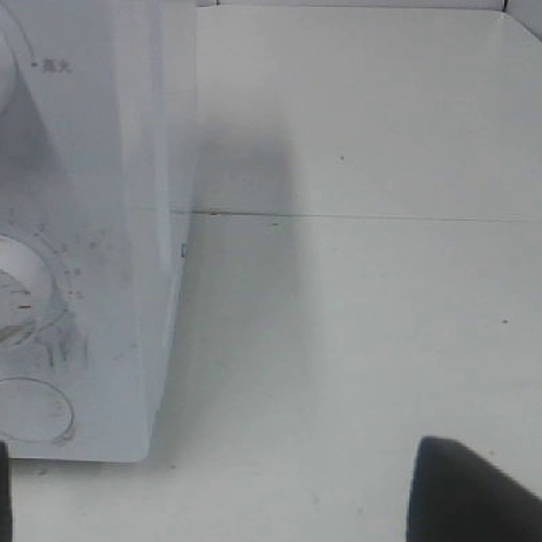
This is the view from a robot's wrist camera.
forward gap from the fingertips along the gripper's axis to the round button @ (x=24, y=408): 5.7 inches
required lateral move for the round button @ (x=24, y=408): Left
